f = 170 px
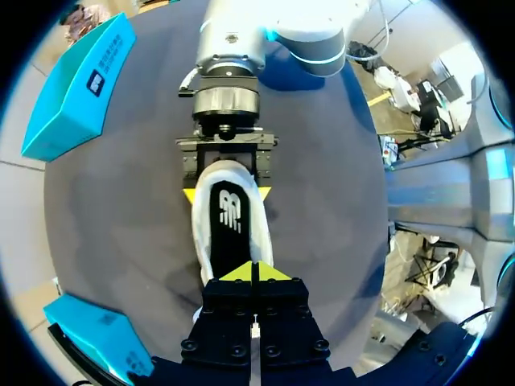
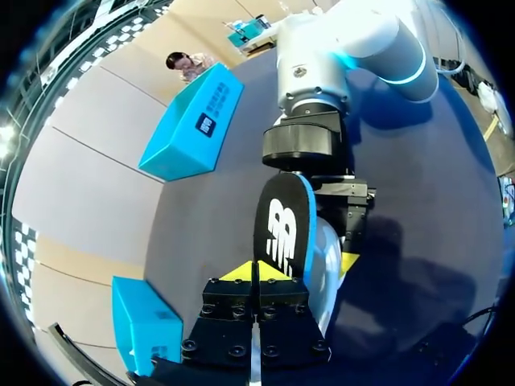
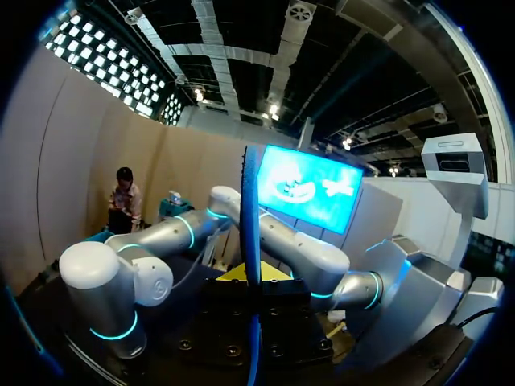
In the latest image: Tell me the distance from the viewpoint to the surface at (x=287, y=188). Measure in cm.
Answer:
Around 170.5 cm
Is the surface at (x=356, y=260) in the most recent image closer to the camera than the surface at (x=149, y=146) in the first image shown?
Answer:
No
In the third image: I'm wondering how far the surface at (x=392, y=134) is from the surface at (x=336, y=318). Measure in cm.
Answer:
Around 609.6 cm
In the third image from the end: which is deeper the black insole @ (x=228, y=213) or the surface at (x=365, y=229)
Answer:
The surface at (x=365, y=229)
